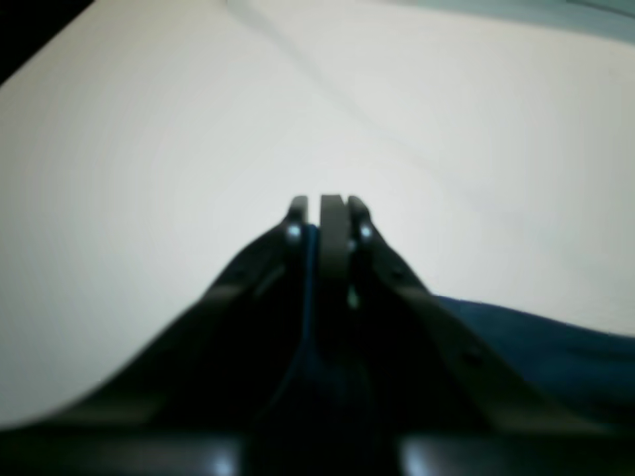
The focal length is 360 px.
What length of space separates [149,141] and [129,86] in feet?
0.200

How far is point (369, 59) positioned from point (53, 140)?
0.801 ft

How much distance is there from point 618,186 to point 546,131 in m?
0.060

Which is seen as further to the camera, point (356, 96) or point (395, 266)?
point (356, 96)

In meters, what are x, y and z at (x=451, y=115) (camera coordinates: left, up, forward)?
(-0.099, 0.090, 0.264)

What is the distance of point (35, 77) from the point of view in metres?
0.286

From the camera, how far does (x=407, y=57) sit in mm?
292

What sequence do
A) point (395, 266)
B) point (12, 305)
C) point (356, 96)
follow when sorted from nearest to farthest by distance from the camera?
point (395, 266)
point (12, 305)
point (356, 96)

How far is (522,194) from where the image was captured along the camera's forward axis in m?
0.234

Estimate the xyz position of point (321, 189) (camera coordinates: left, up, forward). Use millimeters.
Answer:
(-3, 32, 236)

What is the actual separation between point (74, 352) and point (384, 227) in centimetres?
18.6

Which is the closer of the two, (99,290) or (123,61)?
(99,290)

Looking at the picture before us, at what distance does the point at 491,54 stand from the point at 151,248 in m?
0.299

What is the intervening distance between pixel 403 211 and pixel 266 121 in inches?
4.69

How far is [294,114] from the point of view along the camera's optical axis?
0.873 ft

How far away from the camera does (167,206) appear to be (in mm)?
231

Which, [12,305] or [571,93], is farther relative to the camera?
[571,93]

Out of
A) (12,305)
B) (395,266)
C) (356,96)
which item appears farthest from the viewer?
(356,96)

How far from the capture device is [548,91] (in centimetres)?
27.5

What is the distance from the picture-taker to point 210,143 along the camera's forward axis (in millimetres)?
254

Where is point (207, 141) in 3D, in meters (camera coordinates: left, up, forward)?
(0.078, 0.068, 0.255)

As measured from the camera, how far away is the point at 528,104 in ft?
0.882

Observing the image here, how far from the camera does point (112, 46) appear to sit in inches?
11.91
